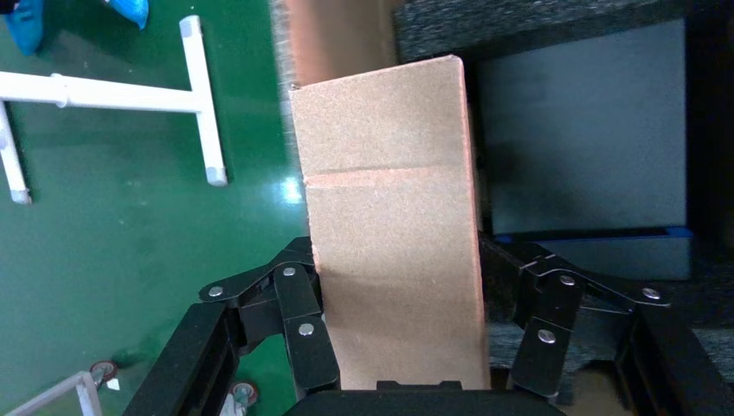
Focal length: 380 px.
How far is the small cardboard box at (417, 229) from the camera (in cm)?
12.4
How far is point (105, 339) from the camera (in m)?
1.654
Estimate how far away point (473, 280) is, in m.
0.117
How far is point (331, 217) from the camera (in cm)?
12.6
